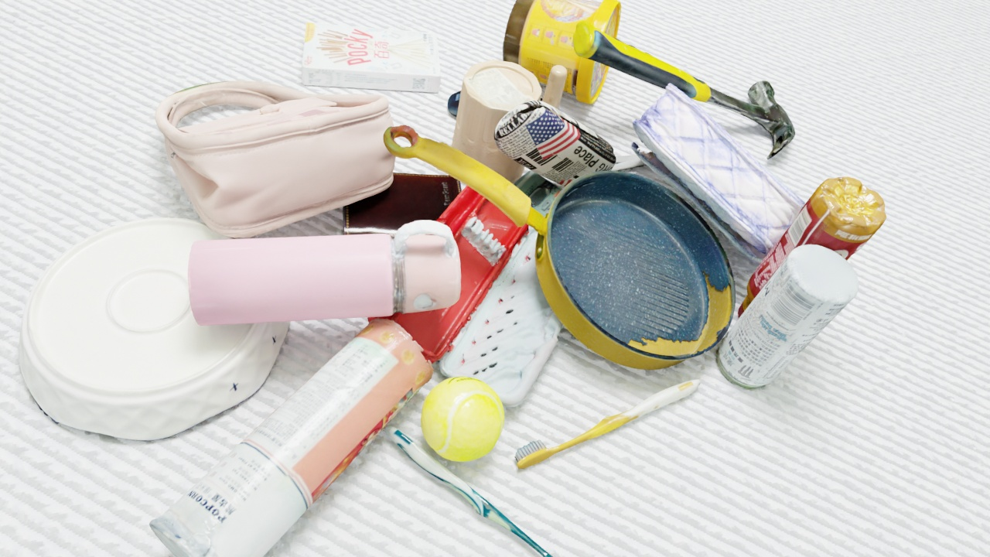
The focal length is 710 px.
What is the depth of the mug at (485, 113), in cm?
74.5
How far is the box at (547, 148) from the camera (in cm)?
71.4
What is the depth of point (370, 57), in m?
0.819
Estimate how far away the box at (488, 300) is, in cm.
64.6
